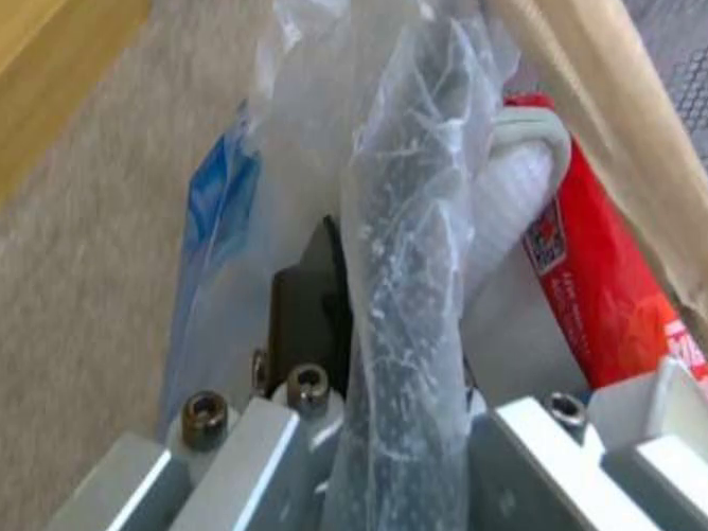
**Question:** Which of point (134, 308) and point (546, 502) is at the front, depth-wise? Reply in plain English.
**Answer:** Point (546, 502), I think.

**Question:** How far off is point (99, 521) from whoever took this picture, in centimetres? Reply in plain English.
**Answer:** Approximately 7 cm.

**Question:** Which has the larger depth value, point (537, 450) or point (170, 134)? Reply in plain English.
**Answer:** Point (170, 134), by depth.

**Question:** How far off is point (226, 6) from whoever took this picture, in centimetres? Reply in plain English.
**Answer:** Depth: 57 cm.

